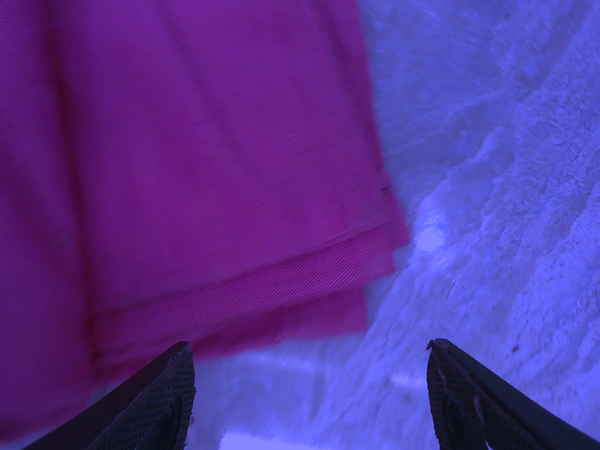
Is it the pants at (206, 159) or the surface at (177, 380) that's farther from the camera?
the pants at (206, 159)

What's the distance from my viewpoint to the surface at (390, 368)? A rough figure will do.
around 21 centimetres

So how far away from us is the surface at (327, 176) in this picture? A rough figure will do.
around 20 centimetres

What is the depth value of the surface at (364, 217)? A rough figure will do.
around 19 centimetres

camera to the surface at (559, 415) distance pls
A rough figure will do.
around 20 centimetres

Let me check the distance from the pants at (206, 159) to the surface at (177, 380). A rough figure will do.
around 15 centimetres

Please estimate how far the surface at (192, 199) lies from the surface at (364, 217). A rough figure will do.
around 10 centimetres

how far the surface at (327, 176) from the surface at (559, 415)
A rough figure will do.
around 18 centimetres

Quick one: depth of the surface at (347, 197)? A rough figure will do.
around 19 centimetres

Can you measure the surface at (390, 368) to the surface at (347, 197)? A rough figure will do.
around 10 centimetres

